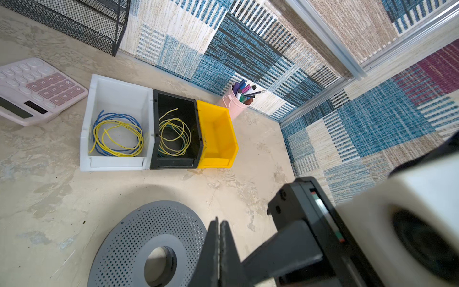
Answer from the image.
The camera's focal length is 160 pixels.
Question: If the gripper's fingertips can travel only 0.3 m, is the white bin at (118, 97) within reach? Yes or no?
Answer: no

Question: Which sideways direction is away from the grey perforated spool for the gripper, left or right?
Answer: right

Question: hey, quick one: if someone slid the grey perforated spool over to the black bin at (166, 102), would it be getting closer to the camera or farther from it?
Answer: farther

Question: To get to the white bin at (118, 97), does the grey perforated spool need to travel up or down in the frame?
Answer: up

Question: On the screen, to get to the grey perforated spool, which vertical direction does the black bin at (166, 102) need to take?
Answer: down

